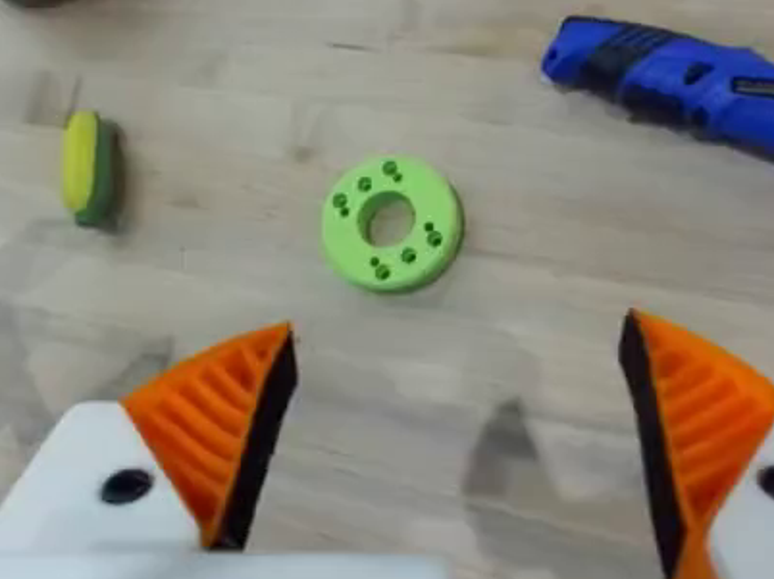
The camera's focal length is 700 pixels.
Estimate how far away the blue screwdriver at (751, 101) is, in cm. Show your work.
Actual span ~ 4.8 cm
Edge pixels: (737, 145), (765, 59)
Apparent span = sqrt((765 - 737)**2 + (145 - 59)**2) = 90 px
Distance = focal length * actual span / apparent span = 700 * 4.8 / 90 = 37.3 cm
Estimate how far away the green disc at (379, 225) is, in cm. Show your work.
Actual span ~ 9.1 cm
Edge pixels: (322, 225), (463, 225)
Apparent span = 463 - 322 = 141 px
Distance = focal length * actual span / apparent span = 700 * 9.1 / 141 = 45.2 cm
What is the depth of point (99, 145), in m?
0.502
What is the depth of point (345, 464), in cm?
43.5
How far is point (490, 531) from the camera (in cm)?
40.7
